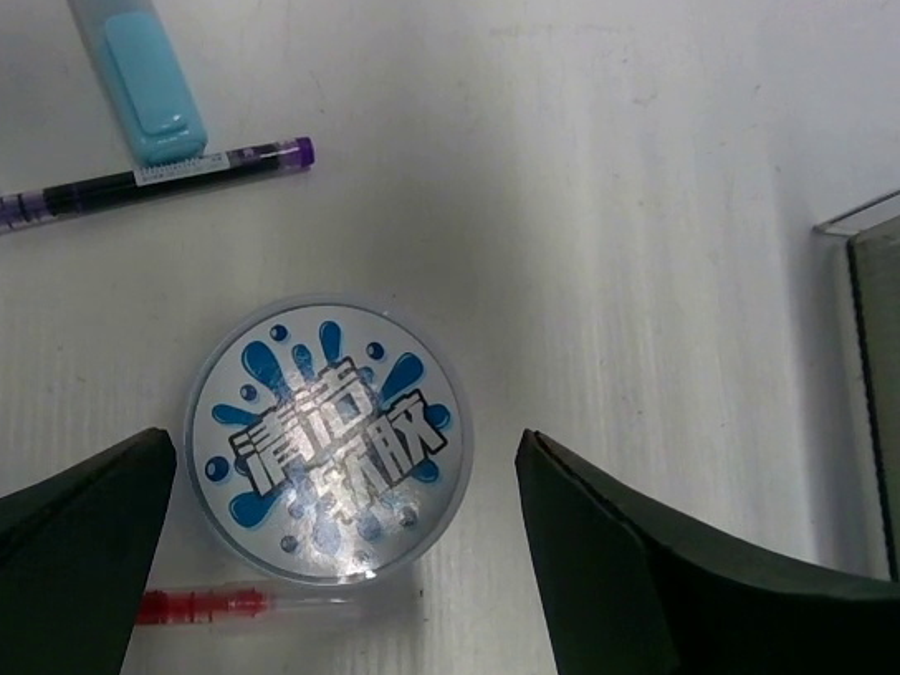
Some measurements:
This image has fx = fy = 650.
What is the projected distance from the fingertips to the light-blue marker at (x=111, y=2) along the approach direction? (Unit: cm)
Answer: 13.9
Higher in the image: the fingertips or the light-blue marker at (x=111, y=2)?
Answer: the light-blue marker at (x=111, y=2)
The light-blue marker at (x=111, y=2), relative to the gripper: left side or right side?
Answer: left
